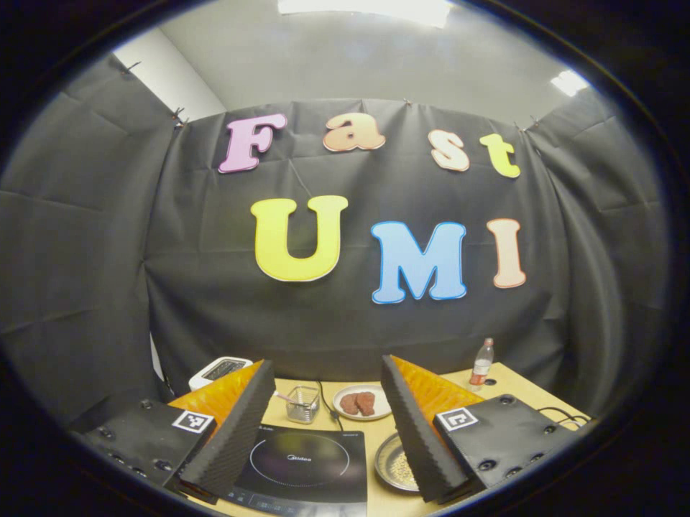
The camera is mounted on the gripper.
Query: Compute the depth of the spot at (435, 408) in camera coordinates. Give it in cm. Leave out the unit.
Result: 7.8
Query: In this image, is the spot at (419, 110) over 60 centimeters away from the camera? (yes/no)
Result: Yes.
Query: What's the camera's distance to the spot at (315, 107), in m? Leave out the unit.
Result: 0.901
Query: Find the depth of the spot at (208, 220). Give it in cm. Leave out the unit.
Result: 81.4
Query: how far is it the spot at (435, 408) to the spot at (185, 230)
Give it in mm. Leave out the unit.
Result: 1038
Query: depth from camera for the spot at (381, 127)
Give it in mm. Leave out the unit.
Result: 888
